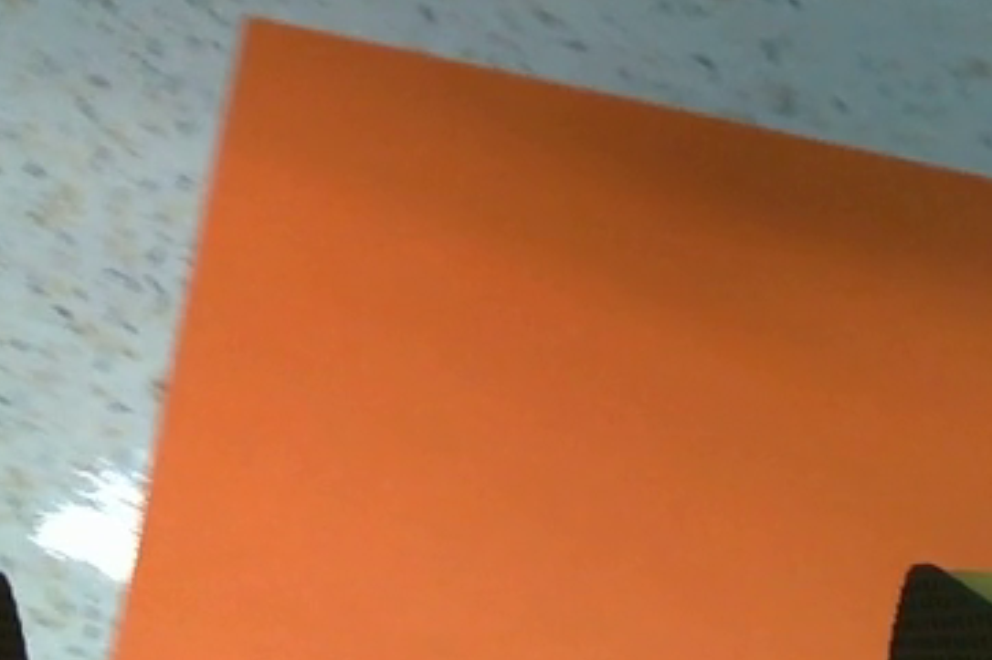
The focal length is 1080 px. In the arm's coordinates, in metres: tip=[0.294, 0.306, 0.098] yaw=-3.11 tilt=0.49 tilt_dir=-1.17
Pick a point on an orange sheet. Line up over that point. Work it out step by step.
Orange sheet: at (582, 409)
Where the gripper would land: (557, 432)
Offset right in the picture ~ 0.004 m
Offset up in the picture ~ 0.004 m
Picture right, in the arm's axes = (cos(yaw), sin(yaw)) = (cos(-3.11), sin(-3.11)) = (-1.000, -0.032)
Picture up, in the arm's axes = (-sin(yaw), cos(yaw)) = (0.032, -1.000)
Move = offset right * picture right + offset up * picture up = 0.004 * (-1.000, -0.032) + 0.004 * (0.032, -1.000) = (-0.004, -0.004) m
Target = tip + move = (0.294, 0.306) + (-0.004, -0.004) = (0.290, 0.302) m
Length of the move = sqrt((-0.004)**2 + (-0.004)**2) = 0.006 m
Already lined up (within 0.02 m)? 0.006 < 0.02, so yes
